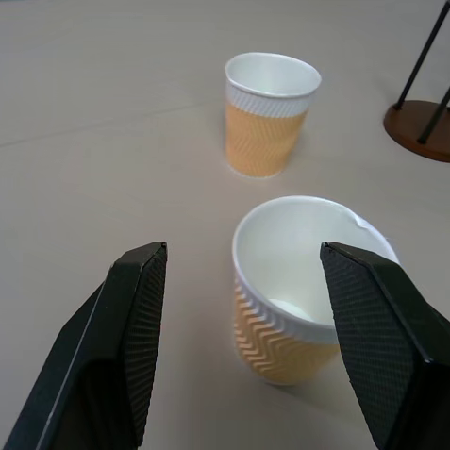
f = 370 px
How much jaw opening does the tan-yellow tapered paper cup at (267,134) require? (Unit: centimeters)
around 6.3 centimeters
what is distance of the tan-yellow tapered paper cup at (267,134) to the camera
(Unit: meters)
around 0.288 meters
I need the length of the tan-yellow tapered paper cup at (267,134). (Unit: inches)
around 3.9 inches
